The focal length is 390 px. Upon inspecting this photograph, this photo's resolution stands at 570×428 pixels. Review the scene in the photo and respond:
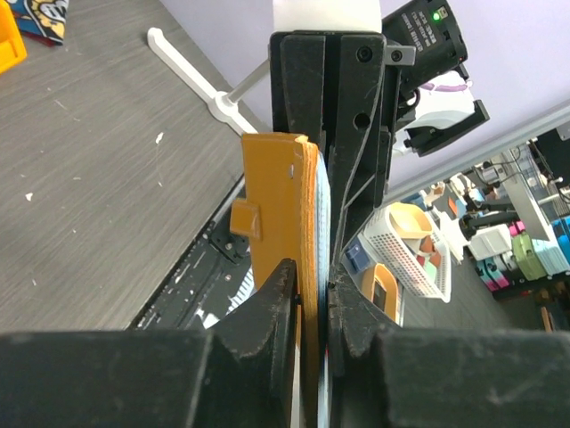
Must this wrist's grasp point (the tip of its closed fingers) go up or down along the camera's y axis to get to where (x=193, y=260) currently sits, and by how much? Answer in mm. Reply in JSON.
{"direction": "down", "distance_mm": 54}

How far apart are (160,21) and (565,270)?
528.2cm

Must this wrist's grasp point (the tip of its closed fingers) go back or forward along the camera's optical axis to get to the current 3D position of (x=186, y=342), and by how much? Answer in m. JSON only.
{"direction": "back", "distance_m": 0.116}

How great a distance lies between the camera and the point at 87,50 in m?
0.63

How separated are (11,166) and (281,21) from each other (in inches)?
17.10

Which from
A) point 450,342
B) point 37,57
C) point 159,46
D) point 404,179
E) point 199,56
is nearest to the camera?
point 450,342

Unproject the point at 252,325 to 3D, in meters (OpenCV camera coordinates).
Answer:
(-0.006, 0.023, 0.079)

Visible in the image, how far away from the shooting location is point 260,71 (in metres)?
0.71

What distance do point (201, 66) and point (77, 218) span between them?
1.511 ft

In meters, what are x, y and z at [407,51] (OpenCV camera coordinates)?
(0.065, -0.086, 0.198)

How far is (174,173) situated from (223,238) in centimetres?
13.5

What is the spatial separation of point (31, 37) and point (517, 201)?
114.5 cm

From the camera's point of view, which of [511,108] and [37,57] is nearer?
[37,57]

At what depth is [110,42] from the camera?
67.0cm

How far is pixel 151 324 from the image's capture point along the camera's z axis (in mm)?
525

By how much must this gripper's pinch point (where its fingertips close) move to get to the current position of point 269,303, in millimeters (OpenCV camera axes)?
(-13, 3, -55)

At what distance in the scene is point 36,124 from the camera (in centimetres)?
52.1

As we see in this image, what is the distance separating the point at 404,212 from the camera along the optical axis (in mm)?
1109

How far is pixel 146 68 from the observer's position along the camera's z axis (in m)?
0.71

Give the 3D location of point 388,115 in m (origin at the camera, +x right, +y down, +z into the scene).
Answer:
(0.061, -0.058, 0.223)

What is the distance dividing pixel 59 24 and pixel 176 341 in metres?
0.70

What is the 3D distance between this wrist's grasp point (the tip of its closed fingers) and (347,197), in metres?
0.06

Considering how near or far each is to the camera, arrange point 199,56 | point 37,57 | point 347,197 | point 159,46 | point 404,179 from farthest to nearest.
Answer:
point 404,179 → point 199,56 → point 159,46 → point 37,57 → point 347,197

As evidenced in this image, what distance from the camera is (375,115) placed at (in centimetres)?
20.1

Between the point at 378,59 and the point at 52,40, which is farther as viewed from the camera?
the point at 52,40

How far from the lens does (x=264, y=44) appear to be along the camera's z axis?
0.82 meters

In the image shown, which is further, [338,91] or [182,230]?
[182,230]
